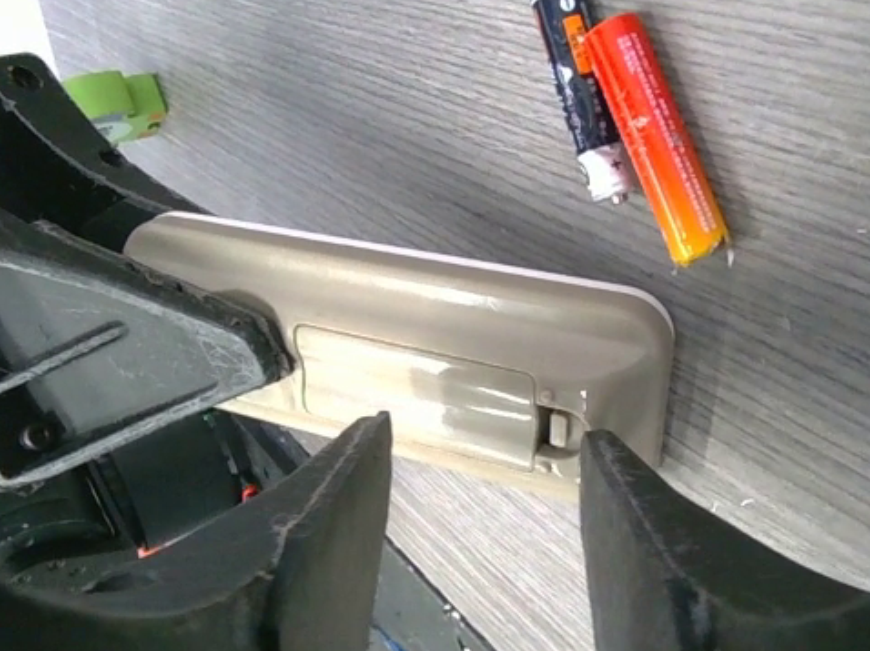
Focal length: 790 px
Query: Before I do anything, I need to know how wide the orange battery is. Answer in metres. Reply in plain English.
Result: The real width of the orange battery is roughly 0.010 m.
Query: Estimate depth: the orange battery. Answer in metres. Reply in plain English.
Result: By my estimate, the orange battery is 0.131 m from the camera.
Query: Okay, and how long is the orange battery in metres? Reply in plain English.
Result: A ruler laid along the orange battery would read about 0.043 m.
